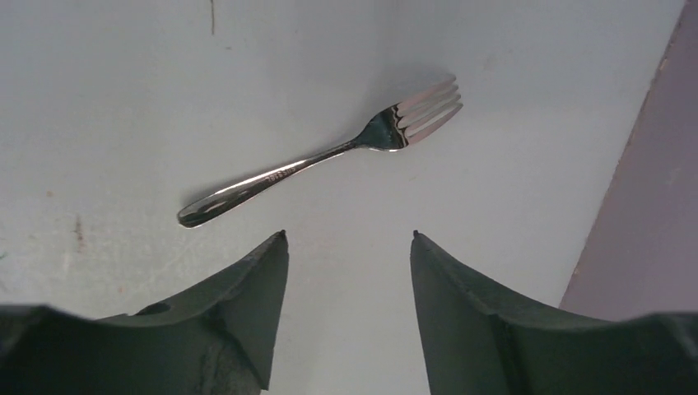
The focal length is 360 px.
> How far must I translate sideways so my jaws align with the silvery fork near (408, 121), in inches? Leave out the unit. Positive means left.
-1.3
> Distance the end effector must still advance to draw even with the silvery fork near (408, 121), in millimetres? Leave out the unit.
73
